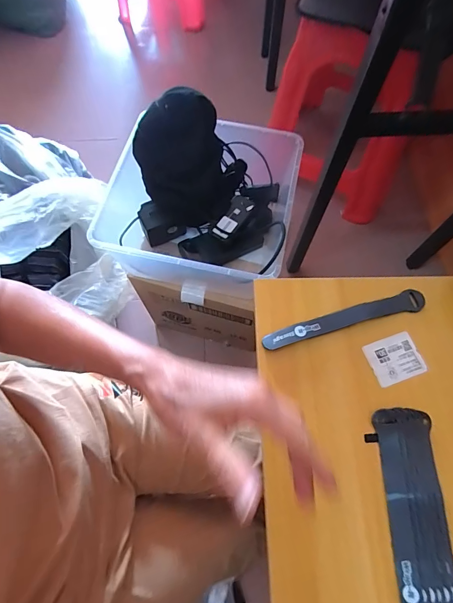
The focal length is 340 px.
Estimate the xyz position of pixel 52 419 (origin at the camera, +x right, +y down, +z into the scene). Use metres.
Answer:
(-0.182, 0.124, 0.360)

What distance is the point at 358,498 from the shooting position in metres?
0.34

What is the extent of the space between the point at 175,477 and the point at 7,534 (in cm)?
24.9

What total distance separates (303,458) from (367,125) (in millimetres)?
510

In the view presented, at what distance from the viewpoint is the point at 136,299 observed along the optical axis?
0.82 m

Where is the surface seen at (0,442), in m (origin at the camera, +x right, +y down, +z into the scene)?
(-0.163, 0.102, 0.247)

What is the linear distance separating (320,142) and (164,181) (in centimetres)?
100.0

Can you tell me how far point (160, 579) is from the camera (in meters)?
0.42

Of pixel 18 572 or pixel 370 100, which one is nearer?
pixel 18 572

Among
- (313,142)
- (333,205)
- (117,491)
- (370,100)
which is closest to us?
(117,491)

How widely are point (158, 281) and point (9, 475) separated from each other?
442 millimetres

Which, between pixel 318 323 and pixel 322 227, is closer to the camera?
pixel 318 323

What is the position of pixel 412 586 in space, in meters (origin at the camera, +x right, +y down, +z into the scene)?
(0.165, 0.254, 0.304)

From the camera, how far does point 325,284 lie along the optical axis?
41.4cm

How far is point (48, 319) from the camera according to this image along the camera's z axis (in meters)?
0.29

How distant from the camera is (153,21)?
1.45 meters

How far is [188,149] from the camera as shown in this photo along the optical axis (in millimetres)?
614

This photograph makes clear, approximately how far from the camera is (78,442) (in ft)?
1.19

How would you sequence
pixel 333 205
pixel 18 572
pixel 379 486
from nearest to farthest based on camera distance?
pixel 18 572 → pixel 379 486 → pixel 333 205

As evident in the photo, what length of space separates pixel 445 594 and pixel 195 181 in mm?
612

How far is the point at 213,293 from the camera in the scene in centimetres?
64.0

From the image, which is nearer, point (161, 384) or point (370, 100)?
point (161, 384)

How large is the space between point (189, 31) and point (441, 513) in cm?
176.3
